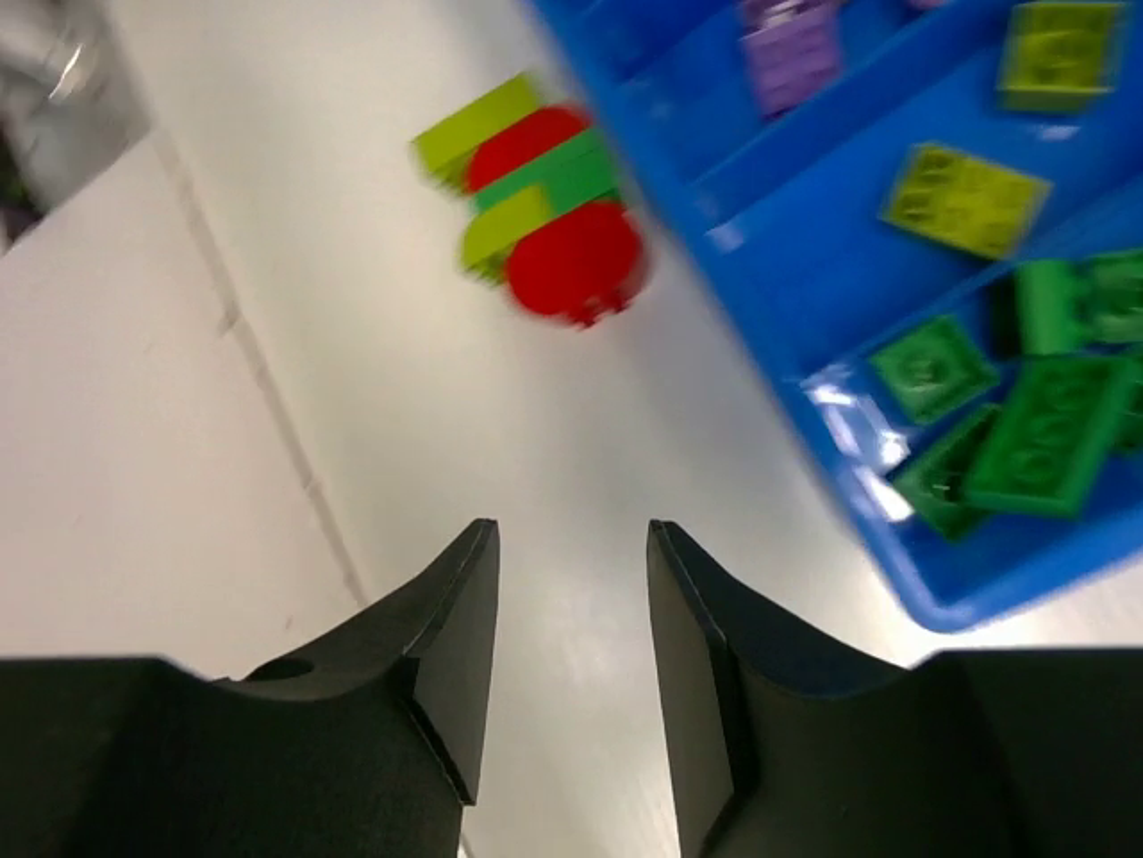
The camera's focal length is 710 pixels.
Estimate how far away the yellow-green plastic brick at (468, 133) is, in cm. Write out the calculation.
Actual size: about 5.8 cm
Edge pixels: (432, 174), (520, 75)
Size in pixels = sqrt((520 - 432)^2 + (174 - 75)^2) = 132 px
Distance from the camera = focal length * actual size / size in pixels = 710 * 5.8 / 132 = 31.2 cm
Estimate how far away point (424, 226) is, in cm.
35.2
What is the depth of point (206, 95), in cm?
39.1
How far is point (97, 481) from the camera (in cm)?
40.7
